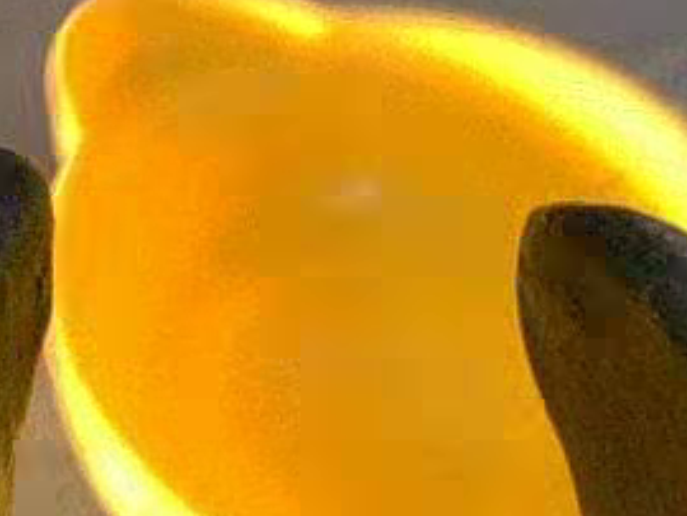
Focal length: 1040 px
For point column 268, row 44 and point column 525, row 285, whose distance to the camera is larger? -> Point column 268, row 44
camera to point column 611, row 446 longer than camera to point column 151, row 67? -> No
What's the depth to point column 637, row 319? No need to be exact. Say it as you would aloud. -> Eighty-three millimetres
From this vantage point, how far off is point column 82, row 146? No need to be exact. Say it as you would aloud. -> One hundred sixty-nine millimetres
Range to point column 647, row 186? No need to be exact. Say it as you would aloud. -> One hundred seventy-one millimetres
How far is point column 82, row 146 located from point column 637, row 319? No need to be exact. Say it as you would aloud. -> One hundred eleven millimetres
